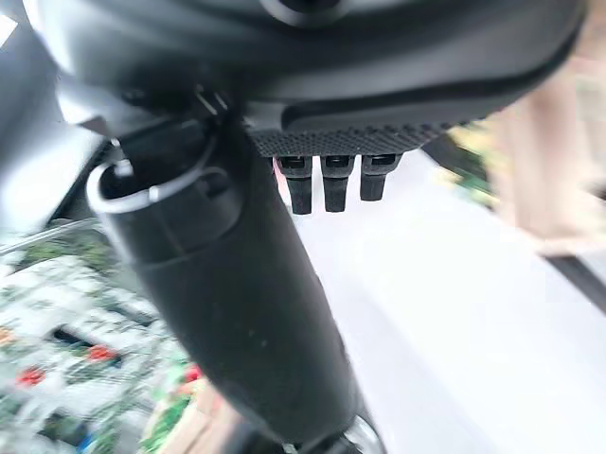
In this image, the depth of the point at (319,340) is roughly 9.1 cm.
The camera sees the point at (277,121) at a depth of 6.2 cm.
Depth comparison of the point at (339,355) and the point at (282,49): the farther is the point at (339,355).
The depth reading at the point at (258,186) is 6.9 cm.
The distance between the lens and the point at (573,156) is 37.1 cm.
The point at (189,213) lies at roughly 6.0 cm from the camera.
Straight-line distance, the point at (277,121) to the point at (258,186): 1.6 cm.
